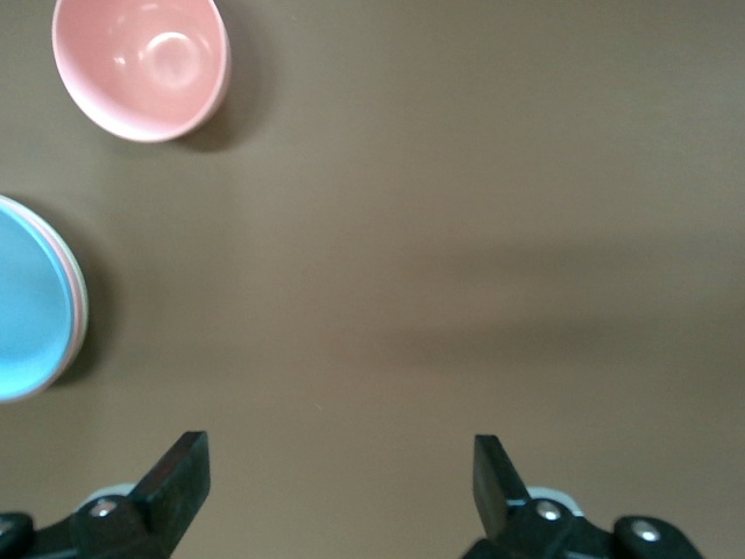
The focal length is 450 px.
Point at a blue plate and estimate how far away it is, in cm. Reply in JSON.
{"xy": [22, 305], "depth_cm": 44.0}
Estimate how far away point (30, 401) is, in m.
0.475
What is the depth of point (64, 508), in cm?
50.3
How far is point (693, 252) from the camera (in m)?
0.397
